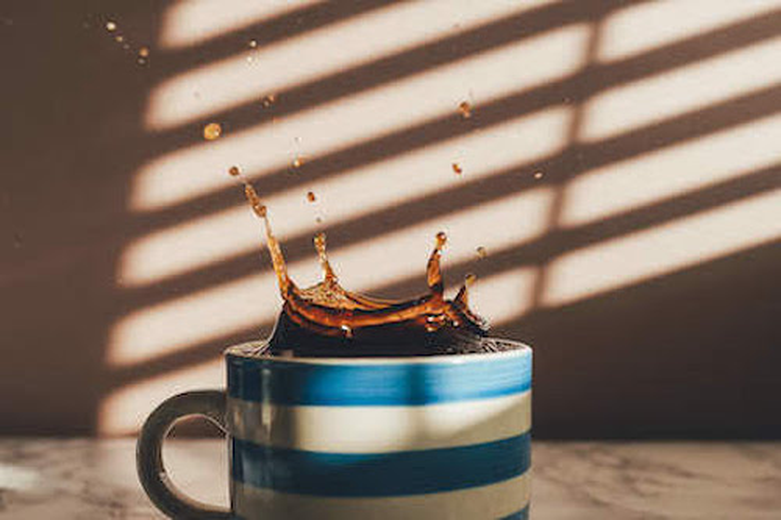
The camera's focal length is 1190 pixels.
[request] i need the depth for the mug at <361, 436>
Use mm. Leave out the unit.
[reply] 337
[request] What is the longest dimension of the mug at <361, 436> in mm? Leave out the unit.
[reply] 112
